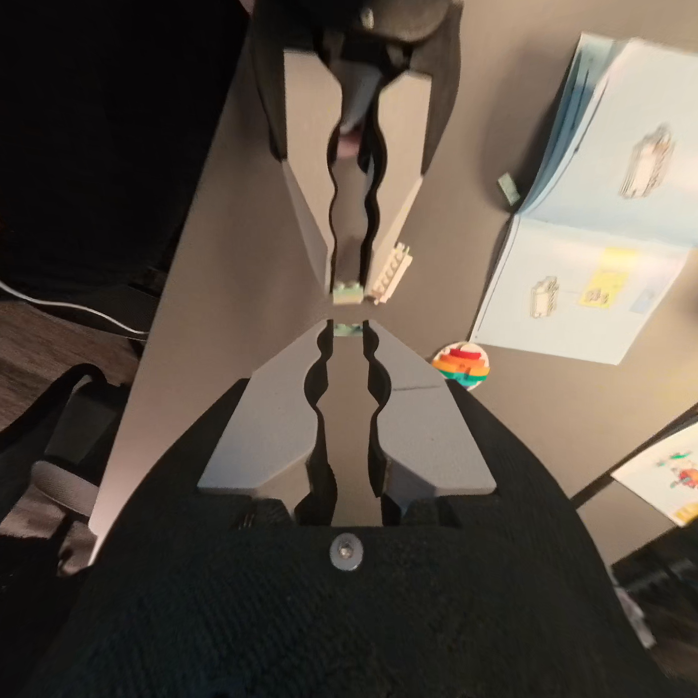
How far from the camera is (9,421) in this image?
1.36 m

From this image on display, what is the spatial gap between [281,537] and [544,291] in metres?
0.32

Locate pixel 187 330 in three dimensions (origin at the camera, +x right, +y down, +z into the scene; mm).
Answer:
(-171, -19, 310)

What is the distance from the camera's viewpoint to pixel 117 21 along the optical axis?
0.571 ft

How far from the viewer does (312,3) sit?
11.7 cm

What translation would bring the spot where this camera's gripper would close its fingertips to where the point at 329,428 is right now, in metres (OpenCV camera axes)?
(-0.023, 0.112, 0.211)

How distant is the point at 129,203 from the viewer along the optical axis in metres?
0.24

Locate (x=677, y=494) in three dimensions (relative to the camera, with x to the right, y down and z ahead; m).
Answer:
(0.450, 0.199, 0.401)

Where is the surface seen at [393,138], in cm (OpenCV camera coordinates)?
(2.1, -9.9, 13.7)

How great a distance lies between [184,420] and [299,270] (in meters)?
0.24

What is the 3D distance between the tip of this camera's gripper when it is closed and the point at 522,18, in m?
0.26

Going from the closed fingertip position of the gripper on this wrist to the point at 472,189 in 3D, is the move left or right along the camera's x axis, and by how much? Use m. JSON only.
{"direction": "right", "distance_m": 0.107}

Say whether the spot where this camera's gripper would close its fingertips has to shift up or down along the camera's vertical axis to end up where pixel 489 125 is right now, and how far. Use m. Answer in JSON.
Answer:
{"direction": "up", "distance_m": 0.165}

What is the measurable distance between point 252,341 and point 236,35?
24.7 centimetres

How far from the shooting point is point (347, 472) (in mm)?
395

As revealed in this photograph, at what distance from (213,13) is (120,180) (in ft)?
0.44

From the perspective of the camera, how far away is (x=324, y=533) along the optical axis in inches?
2.08

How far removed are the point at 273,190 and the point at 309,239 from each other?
0.14 meters

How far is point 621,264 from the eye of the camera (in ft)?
0.90

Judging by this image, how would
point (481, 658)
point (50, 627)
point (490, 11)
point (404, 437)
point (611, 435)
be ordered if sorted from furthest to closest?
point (611, 435)
point (50, 627)
point (490, 11)
point (404, 437)
point (481, 658)

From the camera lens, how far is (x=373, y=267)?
15.3 centimetres

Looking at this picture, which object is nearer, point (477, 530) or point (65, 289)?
point (477, 530)

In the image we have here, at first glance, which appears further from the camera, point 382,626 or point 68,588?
point 68,588

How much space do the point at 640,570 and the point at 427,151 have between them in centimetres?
279.8

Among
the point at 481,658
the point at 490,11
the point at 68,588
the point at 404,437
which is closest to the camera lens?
the point at 481,658

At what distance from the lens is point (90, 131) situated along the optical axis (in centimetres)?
19.2

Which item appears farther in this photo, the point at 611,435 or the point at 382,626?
the point at 611,435
